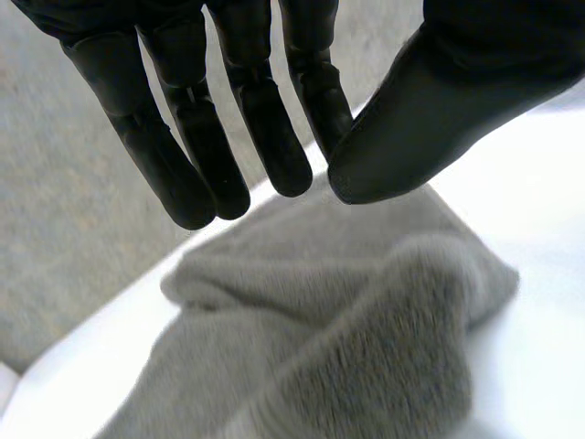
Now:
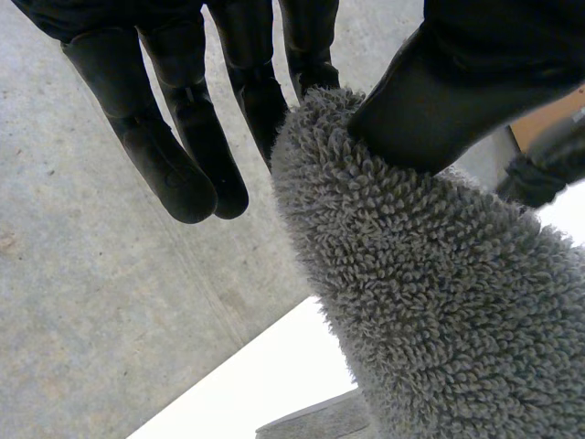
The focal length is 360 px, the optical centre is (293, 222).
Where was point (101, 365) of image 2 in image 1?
[122, 199]
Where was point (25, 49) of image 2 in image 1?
out of view
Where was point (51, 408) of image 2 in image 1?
[84, 237]
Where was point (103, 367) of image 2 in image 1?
[124, 201]
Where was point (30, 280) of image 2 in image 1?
[33, 114]
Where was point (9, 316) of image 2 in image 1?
[22, 151]
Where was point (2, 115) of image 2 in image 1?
out of view
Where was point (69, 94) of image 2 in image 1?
out of view
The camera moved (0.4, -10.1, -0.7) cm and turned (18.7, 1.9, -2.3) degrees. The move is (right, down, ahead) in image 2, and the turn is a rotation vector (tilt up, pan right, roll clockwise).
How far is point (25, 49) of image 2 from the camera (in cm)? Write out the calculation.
Same point in image 1: out of view, so can't triangulate
Depth by eye ≈ 65.8 cm
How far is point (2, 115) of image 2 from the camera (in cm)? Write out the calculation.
Same point in image 1: out of view, so can't triangulate
Depth by eye ≈ 63.0 cm
